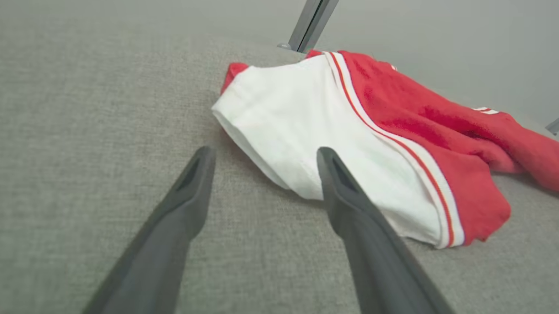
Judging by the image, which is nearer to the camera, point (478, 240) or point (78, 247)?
point (78, 247)

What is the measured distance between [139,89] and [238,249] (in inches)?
4.64

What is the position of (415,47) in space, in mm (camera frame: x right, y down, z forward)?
(331, -266, 640)

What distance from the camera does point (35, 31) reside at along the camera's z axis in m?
0.171

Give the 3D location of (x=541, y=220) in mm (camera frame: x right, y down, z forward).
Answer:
(219, 54, 224)

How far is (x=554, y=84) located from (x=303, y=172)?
1087mm

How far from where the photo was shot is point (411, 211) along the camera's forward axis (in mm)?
147

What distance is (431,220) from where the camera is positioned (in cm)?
14.8

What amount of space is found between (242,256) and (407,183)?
3.97 inches

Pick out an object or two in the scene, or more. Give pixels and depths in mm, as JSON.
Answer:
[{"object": "garment", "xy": [364, 133], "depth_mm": 176}]

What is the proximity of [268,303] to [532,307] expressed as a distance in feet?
0.544

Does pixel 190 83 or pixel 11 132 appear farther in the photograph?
pixel 190 83

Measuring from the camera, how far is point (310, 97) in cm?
17.2

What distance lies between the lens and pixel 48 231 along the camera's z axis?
0.099m

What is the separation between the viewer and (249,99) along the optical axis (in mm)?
141

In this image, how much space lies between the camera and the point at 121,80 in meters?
0.165

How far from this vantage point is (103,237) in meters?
0.104

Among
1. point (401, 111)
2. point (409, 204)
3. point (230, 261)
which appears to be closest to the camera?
point (230, 261)
